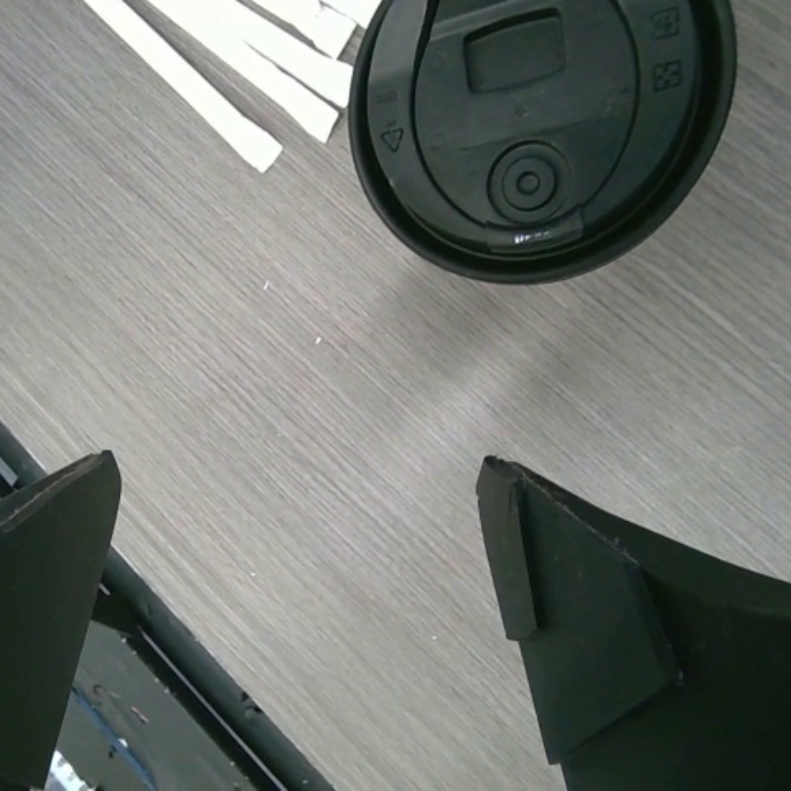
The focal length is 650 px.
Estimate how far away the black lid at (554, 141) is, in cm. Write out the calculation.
True span ~ 8.4 cm
Endpoints: (351, 141), (717, 141)
Span in the image = 717 - 351 = 366 px
Distance = focal length * true span / span in the image = 650 * 8.4 / 366 = 14.9 cm
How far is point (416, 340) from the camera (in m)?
0.270
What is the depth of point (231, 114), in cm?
28.0
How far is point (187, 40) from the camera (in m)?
0.283
